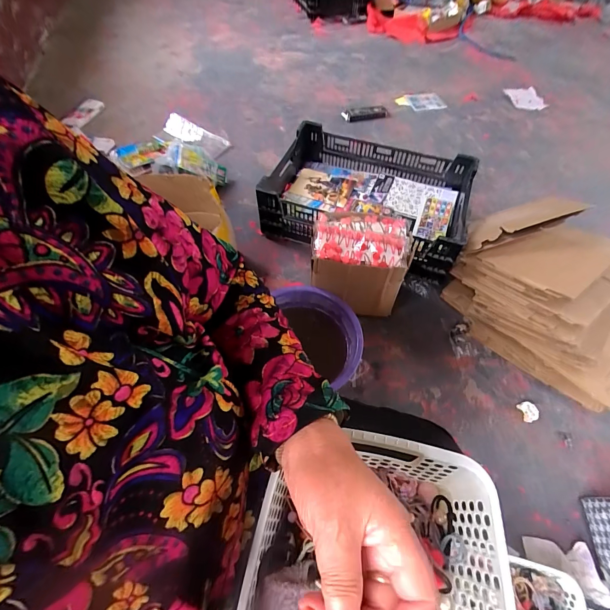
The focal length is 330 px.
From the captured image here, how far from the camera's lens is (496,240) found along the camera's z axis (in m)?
0.854

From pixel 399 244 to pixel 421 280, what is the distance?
0.263 meters

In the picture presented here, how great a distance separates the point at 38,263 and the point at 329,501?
19.5 cm

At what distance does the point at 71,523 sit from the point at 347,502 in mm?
138

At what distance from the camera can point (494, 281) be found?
85.4 centimetres

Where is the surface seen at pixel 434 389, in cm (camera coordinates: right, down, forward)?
(32.1, 21.0, 81.9)

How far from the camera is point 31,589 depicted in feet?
0.460

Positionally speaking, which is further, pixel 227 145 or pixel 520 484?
pixel 227 145

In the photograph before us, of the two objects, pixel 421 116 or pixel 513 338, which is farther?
pixel 421 116

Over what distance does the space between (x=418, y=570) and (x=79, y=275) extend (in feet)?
0.783

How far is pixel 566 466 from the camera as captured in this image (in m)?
0.747

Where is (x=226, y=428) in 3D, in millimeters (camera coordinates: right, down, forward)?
(-55, 86, 231)

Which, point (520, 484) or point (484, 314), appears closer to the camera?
point (520, 484)

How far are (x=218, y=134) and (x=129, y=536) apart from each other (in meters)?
1.538

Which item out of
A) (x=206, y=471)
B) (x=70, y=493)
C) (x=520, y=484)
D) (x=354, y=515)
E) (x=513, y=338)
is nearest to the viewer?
(x=70, y=493)

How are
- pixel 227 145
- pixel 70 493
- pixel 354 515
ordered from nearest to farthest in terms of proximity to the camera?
pixel 70 493 < pixel 354 515 < pixel 227 145

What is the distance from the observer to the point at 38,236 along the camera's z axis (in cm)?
15.3

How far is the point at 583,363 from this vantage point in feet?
2.569

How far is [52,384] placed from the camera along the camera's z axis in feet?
0.499

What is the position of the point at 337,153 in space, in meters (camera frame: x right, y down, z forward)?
(0.115, -0.530, 1.158)

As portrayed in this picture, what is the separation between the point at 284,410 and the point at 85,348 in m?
0.130

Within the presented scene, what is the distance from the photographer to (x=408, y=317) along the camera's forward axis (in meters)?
0.947

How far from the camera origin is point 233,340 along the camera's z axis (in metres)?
0.287
